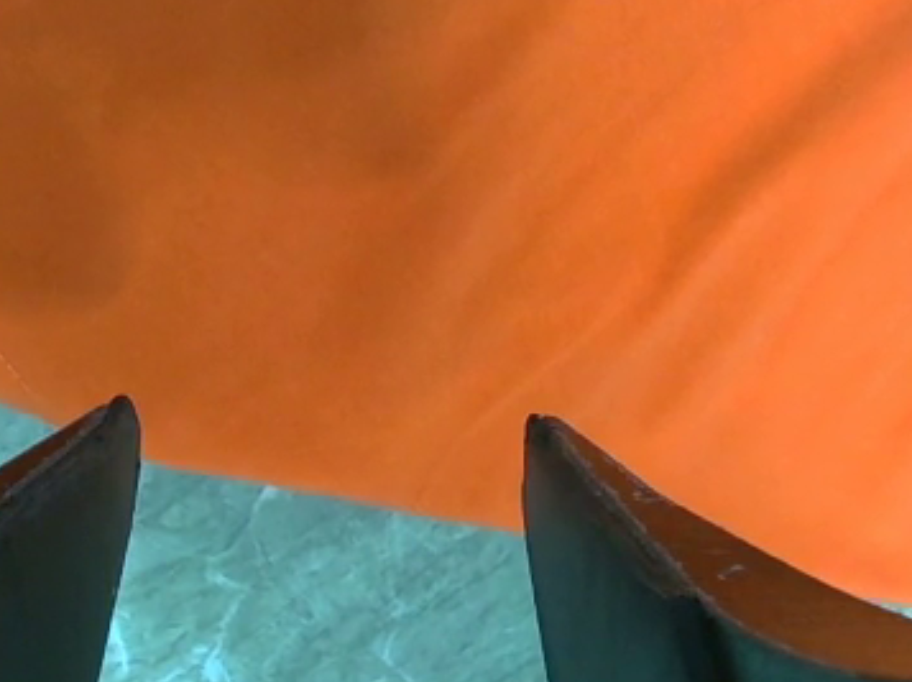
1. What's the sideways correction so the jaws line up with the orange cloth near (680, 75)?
Roughly 0.066 m to the right.
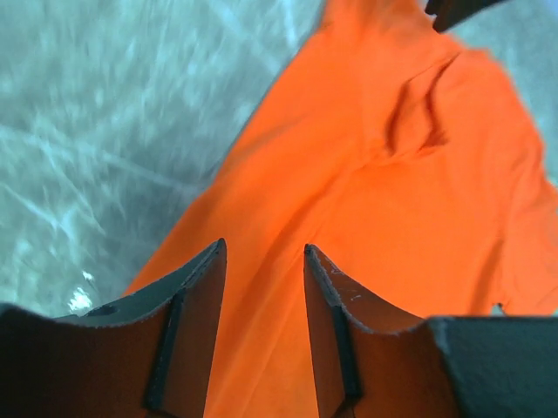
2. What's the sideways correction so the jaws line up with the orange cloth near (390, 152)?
Roughly 0.108 m to the right.
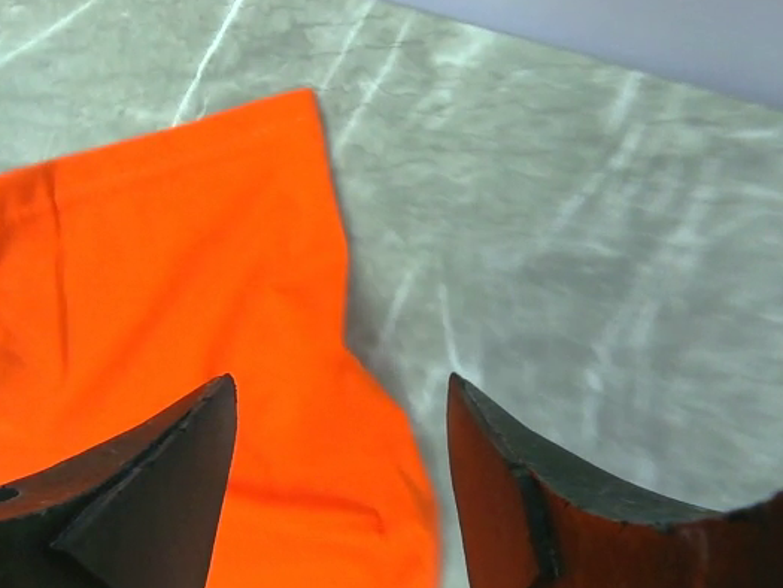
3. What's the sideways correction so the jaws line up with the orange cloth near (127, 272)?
Roughly 0.088 m to the left.
